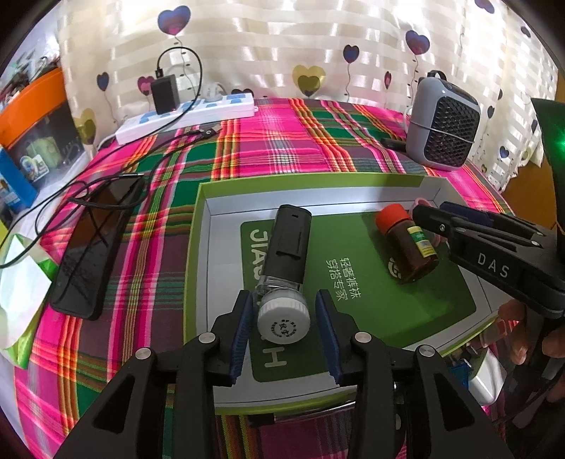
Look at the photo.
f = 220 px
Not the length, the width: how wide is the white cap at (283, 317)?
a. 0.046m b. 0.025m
b.
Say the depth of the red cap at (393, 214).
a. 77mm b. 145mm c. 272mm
b.
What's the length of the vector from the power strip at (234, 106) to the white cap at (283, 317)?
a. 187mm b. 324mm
b.
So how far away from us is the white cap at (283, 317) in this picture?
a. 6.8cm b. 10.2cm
b.
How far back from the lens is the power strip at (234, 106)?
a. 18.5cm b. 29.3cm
b.
